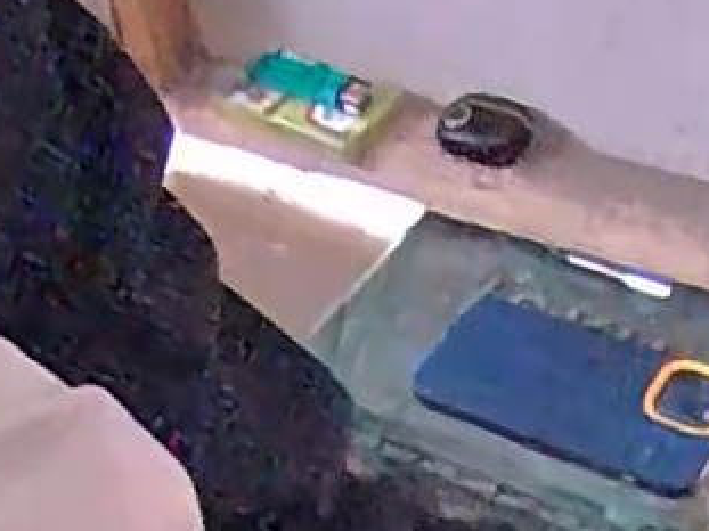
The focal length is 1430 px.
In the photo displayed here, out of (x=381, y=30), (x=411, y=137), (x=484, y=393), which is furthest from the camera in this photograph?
(x=381, y=30)

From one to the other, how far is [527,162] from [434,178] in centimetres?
6.1

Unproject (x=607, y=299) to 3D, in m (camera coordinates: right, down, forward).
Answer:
(0.143, 0.019, 0.804)

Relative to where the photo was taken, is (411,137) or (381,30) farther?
(381,30)

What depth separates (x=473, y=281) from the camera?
843mm

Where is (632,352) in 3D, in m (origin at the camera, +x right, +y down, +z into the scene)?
(0.152, 0.047, 0.773)

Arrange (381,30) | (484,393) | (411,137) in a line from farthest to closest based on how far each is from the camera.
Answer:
(381,30), (411,137), (484,393)

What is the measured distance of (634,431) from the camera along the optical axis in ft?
2.388

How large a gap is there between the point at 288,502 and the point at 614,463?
39.3 cm

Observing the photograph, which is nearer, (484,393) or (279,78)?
(484,393)

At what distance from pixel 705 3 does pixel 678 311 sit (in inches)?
6.57

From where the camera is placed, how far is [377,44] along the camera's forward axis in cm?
99.9

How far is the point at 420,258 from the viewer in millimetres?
859

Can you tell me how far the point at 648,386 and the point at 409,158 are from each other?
204mm

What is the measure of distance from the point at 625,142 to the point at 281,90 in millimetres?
215

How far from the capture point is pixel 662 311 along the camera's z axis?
30.90 inches

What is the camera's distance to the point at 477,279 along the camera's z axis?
33.19 inches

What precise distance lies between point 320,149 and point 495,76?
0.138 m

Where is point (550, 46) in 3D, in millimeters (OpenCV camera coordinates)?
(121, -135, 886)

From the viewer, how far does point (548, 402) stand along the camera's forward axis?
0.758 metres

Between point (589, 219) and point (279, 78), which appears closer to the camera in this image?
point (589, 219)

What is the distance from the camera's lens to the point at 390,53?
0.994m

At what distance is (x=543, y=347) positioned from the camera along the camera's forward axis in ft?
2.579
